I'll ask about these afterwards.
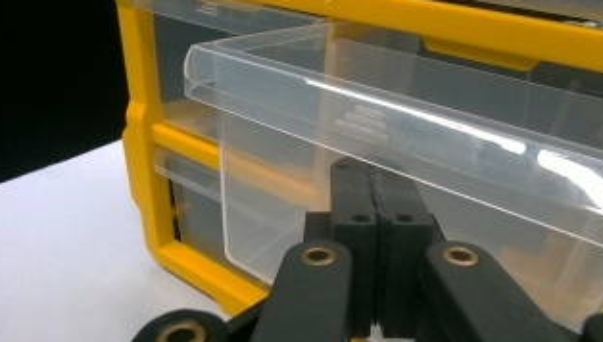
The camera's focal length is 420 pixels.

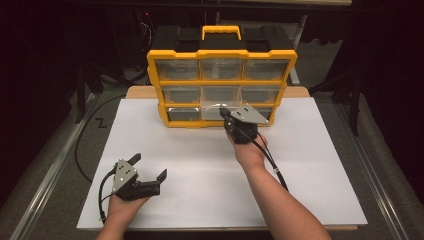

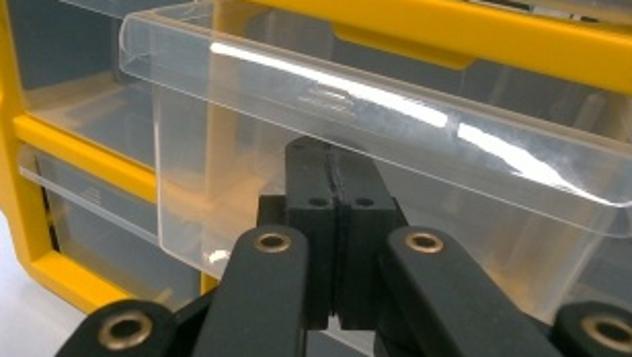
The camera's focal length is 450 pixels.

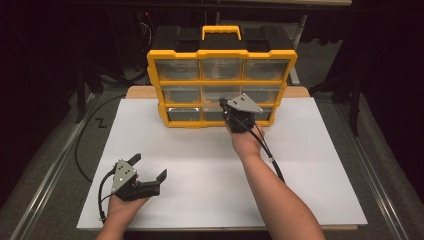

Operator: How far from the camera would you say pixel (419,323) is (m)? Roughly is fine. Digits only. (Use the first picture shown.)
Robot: 0.08
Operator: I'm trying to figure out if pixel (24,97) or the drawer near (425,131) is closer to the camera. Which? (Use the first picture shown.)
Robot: drawer near (425,131)
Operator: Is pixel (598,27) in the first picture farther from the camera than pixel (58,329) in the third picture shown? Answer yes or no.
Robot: no
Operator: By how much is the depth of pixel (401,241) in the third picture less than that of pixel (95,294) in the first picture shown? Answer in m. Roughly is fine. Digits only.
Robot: 0.22
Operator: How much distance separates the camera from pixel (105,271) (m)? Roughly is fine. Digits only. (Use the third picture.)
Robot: 0.25
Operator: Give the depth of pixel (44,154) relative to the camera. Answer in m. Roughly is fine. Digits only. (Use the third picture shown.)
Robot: 0.22
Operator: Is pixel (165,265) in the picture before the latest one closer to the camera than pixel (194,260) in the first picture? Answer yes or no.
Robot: yes
